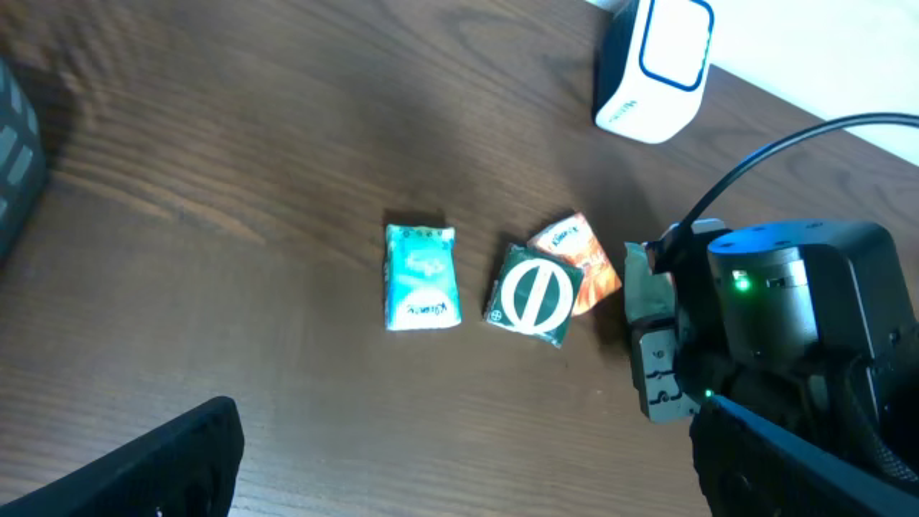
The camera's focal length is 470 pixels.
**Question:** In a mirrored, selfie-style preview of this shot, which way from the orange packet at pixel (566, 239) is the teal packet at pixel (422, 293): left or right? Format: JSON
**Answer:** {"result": "right"}

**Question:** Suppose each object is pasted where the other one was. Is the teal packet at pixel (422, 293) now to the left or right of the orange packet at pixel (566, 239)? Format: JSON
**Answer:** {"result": "right"}

